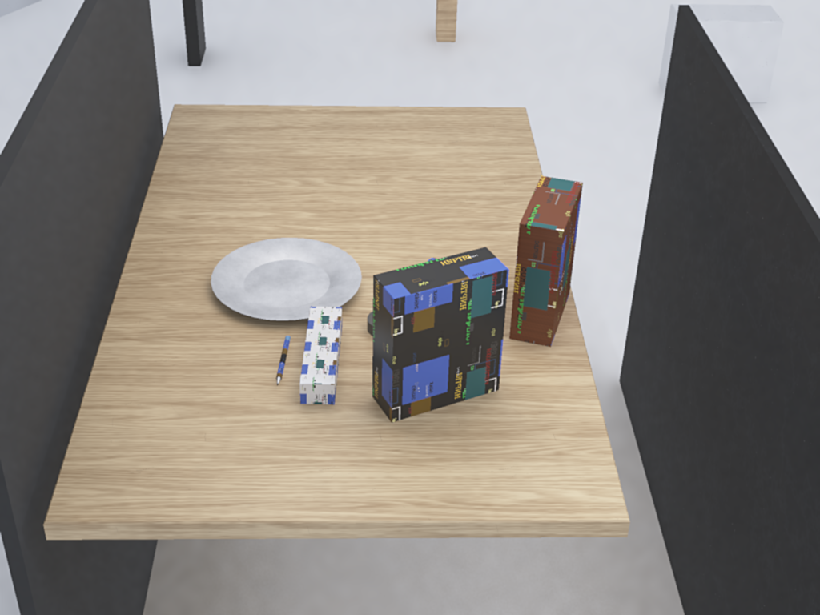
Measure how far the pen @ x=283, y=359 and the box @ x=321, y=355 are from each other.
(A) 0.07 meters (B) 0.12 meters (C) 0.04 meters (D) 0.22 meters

(A)

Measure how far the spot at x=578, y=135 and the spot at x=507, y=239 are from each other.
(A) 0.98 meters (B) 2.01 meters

(B)

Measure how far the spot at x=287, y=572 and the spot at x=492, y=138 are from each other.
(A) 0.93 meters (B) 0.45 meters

(A)

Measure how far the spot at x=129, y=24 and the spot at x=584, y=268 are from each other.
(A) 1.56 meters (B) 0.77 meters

(A)

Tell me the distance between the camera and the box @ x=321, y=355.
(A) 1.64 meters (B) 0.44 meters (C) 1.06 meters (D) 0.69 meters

(A)

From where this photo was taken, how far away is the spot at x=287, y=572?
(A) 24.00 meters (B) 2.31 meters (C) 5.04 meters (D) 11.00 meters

(B)

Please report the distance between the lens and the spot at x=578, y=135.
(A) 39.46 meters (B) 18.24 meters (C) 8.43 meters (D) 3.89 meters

(D)

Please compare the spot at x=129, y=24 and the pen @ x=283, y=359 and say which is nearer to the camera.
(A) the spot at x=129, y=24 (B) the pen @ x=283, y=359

(B)

